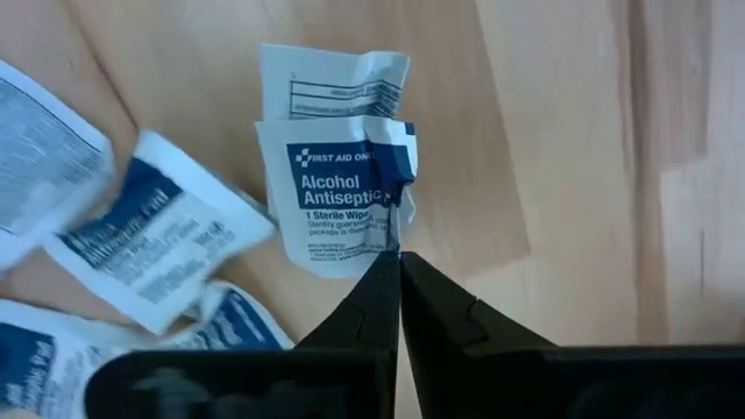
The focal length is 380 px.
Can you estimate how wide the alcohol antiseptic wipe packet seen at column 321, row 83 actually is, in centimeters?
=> About 1.6 cm.
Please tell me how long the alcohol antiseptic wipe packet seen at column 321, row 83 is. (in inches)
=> About 1.4 in.
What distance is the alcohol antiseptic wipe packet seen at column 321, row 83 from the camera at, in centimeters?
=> Somewhere near 9.4 cm.
